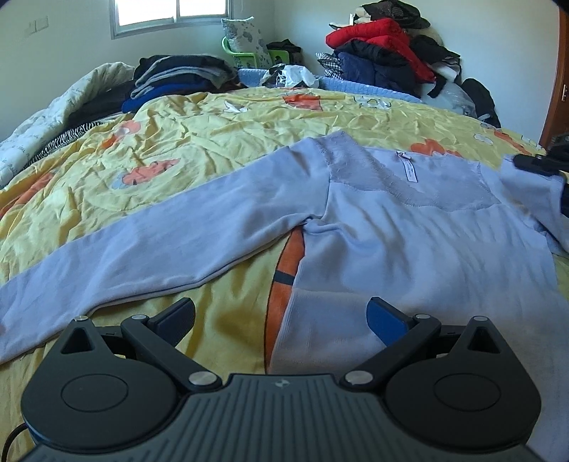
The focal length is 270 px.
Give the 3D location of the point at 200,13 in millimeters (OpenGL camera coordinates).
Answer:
(-681, 1871, -1570)

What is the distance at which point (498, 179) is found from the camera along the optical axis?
29.3 centimetres

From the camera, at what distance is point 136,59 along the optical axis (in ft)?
4.670

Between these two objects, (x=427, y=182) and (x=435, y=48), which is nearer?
(x=427, y=182)

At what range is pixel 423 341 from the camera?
7.3 cm

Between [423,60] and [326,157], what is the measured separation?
1564 millimetres

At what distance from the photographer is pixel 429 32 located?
1221 millimetres

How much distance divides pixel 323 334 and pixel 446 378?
9.1 centimetres

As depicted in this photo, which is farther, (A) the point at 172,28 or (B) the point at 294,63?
(B) the point at 294,63

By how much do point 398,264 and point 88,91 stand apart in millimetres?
1080

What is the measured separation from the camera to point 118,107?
636 millimetres

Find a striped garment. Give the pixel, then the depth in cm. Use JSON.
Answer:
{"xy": [67, 138], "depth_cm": 56.0}

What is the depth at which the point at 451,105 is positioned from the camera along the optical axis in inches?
49.15

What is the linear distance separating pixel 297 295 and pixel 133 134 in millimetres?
418

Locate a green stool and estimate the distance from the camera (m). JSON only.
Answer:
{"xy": [248, 55], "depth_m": 1.684}

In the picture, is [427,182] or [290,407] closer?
[290,407]

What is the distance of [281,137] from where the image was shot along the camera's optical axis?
1.201 ft

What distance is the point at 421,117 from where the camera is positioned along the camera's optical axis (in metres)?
0.521

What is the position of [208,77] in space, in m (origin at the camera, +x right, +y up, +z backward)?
(-0.184, 0.404, -0.572)

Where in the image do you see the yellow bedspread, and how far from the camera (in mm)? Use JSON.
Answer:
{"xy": [200, 142], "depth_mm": 367}
